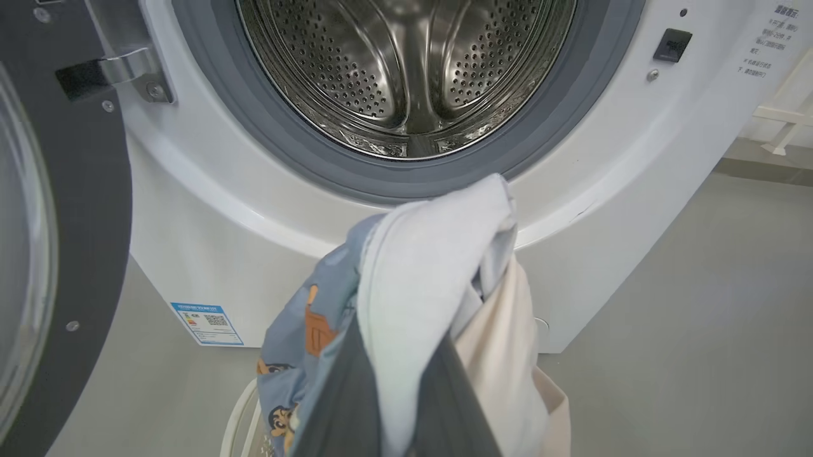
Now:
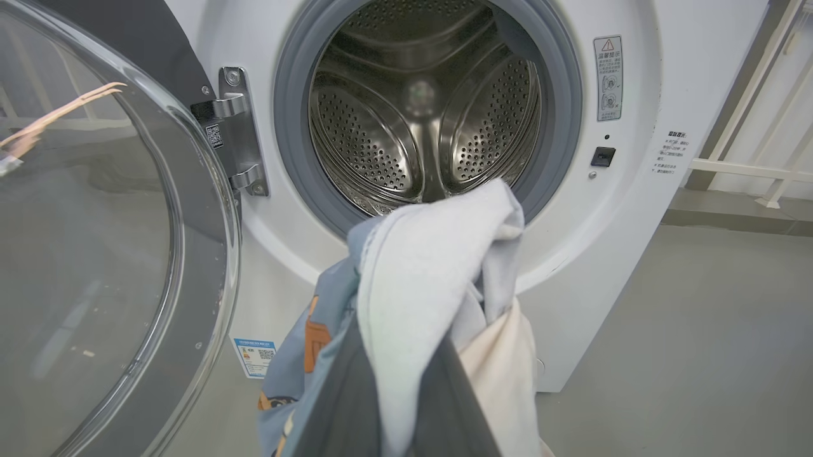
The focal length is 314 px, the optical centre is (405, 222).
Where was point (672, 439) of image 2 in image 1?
[681, 400]
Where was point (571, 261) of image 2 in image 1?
[604, 201]
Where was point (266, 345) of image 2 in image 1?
[213, 310]
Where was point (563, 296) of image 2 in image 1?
[585, 247]
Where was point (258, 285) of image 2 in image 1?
[185, 236]
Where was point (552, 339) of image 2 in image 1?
[563, 296]
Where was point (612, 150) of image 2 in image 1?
[687, 35]
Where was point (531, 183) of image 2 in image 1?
[565, 88]
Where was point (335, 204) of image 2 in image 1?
[279, 119]
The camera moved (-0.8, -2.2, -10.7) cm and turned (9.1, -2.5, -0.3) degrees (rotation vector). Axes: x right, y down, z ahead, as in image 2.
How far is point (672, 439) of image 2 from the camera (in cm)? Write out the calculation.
Match in image 1: (681, 400)
Lens distortion: too large to triangulate
Depth ≈ 49.5 cm
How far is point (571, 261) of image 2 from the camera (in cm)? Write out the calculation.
Match in image 1: (604, 201)
Lens distortion: small
Corrected for the turn = (604, 201) rotated by (-9.1, 2.5, 0.3) degrees = (624, 252)
Shift in x = 624 - 571 = 53 px
Pixels from centre = 624 - 405 = 219 px
Depth = (focal length × move right - pixels from centre × move ahead) / shift = (314 × (-0.8) - 219 × (-10.7)) / 53 = (-251.2 - (-2343.3)) / 53 = 2092.1 / 53 = 39.5 cm
